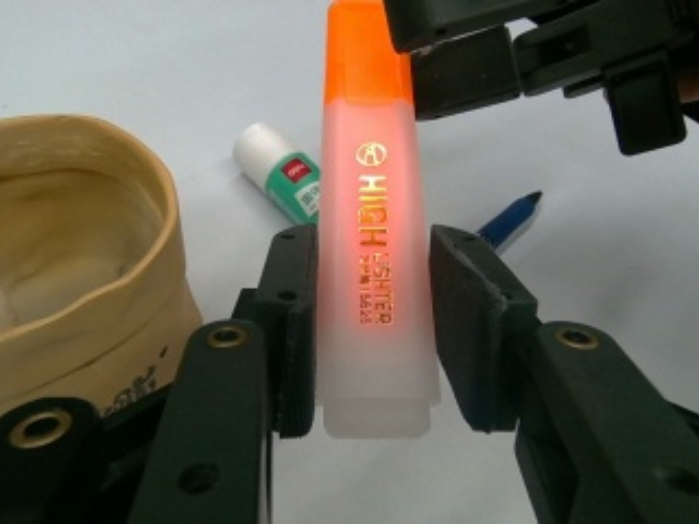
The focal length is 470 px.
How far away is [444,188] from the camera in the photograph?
0.250 meters

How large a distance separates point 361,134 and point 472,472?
0.128m

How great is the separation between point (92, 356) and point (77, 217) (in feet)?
0.221

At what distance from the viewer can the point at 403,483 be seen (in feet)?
0.526

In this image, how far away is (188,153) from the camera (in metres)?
0.231

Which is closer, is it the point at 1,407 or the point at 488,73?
the point at 1,407

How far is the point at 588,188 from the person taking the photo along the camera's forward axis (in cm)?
27.2

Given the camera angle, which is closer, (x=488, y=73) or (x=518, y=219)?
(x=488, y=73)

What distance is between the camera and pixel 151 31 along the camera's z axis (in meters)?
0.283

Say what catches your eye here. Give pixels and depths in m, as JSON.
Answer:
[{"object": "tan fabric pouch", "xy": [42, 249], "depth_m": 0.158}, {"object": "orange highlighter", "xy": [374, 164], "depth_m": 0.098}]

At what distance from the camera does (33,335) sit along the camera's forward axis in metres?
0.091

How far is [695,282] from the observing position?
9.59 inches

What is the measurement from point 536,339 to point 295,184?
14.4cm

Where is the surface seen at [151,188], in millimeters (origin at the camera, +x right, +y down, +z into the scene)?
(-53, -20, 125)

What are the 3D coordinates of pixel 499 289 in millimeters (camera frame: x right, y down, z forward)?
(25, 4, 78)

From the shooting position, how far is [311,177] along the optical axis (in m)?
0.201

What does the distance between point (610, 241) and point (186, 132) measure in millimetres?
227

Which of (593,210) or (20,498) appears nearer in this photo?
(20,498)
